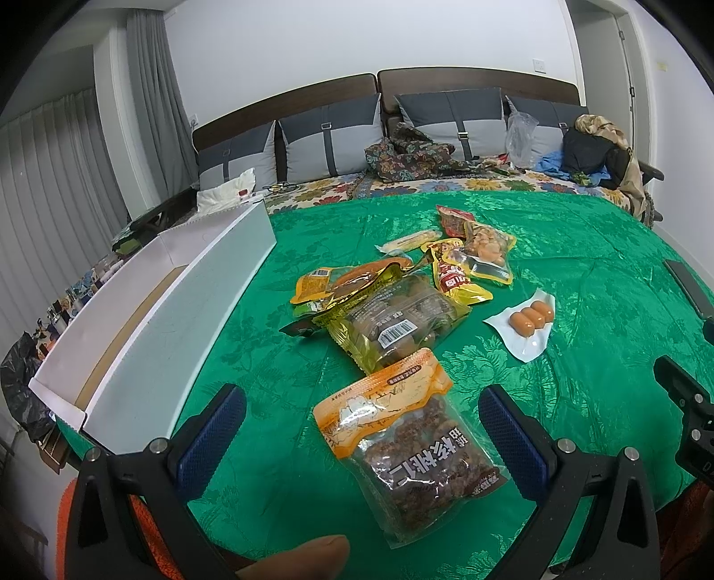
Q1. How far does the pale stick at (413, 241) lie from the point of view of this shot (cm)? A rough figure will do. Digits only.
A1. 41

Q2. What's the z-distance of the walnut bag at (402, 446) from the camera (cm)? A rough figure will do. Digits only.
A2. 16

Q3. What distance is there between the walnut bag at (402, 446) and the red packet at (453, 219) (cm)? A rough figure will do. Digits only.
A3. 42

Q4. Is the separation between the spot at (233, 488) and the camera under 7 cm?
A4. no

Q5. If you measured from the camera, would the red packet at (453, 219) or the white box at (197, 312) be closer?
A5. white box

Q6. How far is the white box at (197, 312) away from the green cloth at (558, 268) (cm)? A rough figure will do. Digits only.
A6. 49

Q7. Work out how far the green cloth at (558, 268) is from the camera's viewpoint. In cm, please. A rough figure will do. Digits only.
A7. 32

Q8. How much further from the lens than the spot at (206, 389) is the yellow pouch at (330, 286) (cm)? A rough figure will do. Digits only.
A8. 10

